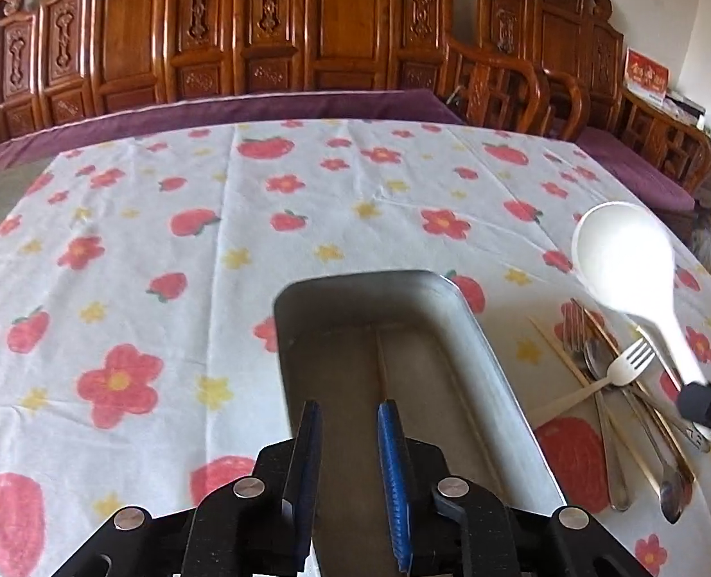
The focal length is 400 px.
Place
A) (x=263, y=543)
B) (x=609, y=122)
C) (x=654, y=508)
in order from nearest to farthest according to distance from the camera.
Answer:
(x=263, y=543) < (x=654, y=508) < (x=609, y=122)

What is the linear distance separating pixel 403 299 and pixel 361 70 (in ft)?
3.64

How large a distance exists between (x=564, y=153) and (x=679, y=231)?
2.523ft

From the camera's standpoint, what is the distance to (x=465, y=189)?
478 mm

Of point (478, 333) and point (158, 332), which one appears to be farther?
point (158, 332)

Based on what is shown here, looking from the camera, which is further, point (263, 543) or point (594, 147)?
point (594, 147)

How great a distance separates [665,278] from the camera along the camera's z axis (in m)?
0.16

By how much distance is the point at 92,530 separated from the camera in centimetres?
16.0

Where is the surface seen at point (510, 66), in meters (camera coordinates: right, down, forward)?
(0.370, -0.537, 0.787)

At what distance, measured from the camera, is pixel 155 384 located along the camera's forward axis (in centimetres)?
24.2

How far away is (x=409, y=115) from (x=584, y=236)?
0.92 m

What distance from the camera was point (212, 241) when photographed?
1.180 ft

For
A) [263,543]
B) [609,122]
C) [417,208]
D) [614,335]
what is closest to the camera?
[263,543]

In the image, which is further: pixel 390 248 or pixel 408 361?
pixel 390 248

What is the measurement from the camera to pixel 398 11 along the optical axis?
1043mm

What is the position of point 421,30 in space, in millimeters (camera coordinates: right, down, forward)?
(217, -854, 1089)

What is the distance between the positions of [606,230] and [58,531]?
1.185ft

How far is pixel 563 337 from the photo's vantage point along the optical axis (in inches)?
12.05

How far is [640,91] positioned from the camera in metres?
1.24

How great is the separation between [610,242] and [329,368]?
0.19 metres

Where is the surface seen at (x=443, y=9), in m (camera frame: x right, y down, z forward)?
(0.293, -0.936, 1.057)

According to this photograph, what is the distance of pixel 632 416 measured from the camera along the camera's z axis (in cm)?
24.9

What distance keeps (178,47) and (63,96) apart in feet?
1.43
